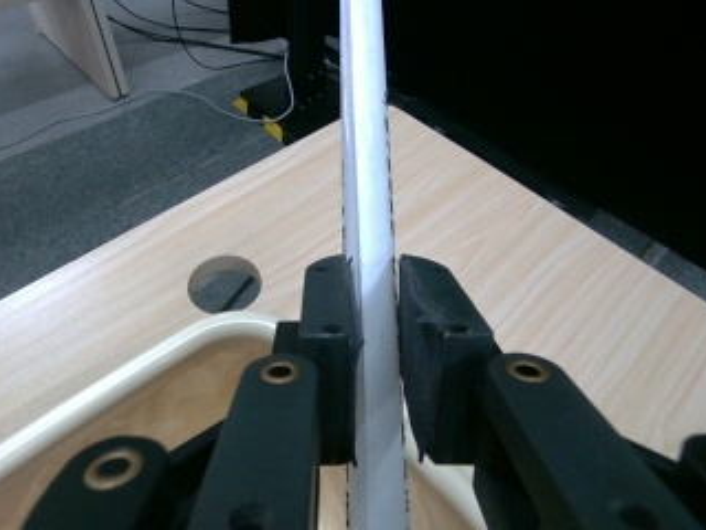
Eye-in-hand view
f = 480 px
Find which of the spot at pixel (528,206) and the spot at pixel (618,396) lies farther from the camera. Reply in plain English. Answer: Comparing the spot at pixel (618,396) and the spot at pixel (528,206), the more distant object is the spot at pixel (528,206).
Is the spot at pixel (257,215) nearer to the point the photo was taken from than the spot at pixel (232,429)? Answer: no
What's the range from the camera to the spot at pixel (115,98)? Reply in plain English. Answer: In camera coordinates, the spot at pixel (115,98) has a depth of 145.0 centimeters.
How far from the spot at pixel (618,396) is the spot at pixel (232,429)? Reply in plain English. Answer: The actual distance between the spot at pixel (232,429) and the spot at pixel (618,396) is close to 30.9 centimeters.
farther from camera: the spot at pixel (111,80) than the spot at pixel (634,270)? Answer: yes
